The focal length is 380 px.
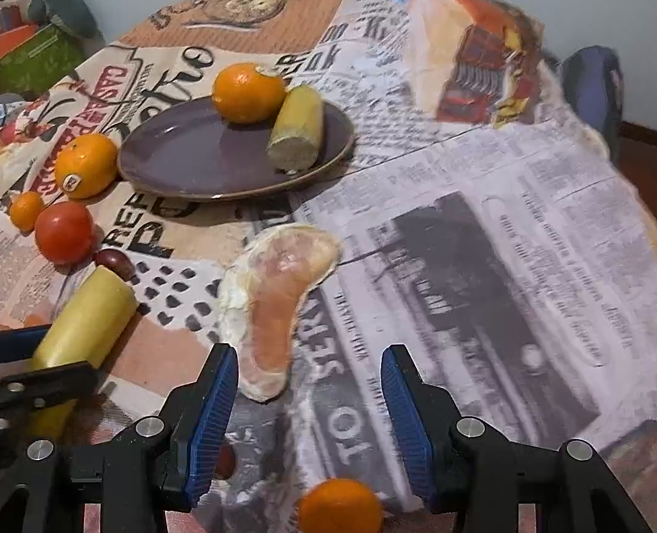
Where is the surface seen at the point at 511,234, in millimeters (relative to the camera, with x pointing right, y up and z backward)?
(120, 21, -229)

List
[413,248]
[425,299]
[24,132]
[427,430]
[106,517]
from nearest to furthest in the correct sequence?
[106,517] → [427,430] → [425,299] → [413,248] → [24,132]

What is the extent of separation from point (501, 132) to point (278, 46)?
319 mm

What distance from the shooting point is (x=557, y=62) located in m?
0.535

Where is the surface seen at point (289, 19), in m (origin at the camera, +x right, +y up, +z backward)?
(-0.054, 0.368, -0.478)

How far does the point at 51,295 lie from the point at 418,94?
0.358 m

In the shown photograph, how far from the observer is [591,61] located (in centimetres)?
92.1

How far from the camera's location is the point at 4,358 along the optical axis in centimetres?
14.7

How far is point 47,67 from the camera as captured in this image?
1.071 metres

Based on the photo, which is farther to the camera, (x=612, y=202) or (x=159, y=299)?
(x=612, y=202)

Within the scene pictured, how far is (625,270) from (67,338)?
0.352 metres

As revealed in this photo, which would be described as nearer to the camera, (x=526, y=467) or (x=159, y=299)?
(x=526, y=467)

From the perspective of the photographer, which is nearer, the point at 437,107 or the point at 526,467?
the point at 526,467

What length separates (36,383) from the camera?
5.04 inches

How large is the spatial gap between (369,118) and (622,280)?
0.245 m

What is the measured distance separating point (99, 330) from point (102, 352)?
13mm

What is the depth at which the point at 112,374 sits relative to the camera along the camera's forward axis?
17.8 cm

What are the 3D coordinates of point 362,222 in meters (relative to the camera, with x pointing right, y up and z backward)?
(0.022, 0.028, -0.244)

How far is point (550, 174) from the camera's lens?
0.843 ft

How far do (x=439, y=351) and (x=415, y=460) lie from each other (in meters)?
0.118

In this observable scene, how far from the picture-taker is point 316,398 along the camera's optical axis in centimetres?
17.7

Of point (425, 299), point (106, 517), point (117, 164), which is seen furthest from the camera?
point (117, 164)

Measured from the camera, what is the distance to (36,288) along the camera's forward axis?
0.718 ft
